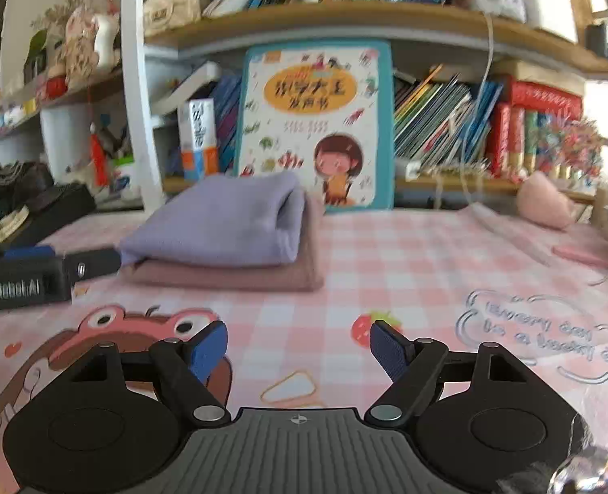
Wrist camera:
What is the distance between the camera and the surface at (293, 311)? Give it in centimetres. Depth: 23.5 centimetres.
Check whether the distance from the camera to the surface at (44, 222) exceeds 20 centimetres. yes
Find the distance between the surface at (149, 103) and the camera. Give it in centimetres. Estimated at 47.1 centimetres.
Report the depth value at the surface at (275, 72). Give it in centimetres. Close to 43.4 centimetres.
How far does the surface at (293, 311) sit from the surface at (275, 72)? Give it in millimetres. That's roughly 392 millimetres.
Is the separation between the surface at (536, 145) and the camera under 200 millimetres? no
